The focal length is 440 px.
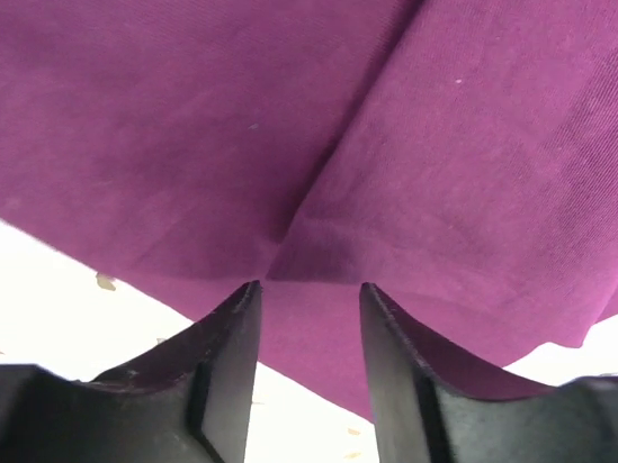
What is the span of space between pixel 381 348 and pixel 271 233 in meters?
0.067

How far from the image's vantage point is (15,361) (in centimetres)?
19.2

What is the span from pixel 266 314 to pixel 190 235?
50 mm

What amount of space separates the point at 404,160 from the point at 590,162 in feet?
0.202

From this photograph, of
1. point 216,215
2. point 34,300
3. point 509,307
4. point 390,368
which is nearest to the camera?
point 390,368

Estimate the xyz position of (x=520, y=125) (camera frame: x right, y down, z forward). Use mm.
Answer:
(63, -31, 130)

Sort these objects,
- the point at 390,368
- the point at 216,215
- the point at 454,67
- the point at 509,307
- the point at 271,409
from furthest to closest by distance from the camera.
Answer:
1. the point at 271,409
2. the point at 509,307
3. the point at 216,215
4. the point at 454,67
5. the point at 390,368

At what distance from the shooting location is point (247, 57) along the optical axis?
0.368 ft

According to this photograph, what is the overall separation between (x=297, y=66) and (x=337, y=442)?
0.247m

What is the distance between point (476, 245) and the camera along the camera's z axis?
164mm

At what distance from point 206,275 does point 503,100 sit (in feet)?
0.376

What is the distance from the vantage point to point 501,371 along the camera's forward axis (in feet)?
0.241

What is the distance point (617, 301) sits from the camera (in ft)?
0.680

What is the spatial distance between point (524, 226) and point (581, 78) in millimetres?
55

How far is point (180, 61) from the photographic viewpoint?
111mm

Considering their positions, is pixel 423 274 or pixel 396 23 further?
pixel 423 274

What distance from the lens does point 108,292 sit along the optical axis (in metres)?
0.169

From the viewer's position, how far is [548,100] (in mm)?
125

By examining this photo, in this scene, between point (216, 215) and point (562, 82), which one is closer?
point (562, 82)

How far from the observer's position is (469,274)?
0.575 feet

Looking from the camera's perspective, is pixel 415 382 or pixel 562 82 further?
pixel 562 82

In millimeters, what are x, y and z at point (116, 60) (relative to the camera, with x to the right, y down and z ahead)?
(-47, -42, 110)

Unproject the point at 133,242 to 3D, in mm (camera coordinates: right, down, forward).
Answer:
(-60, 4, 151)
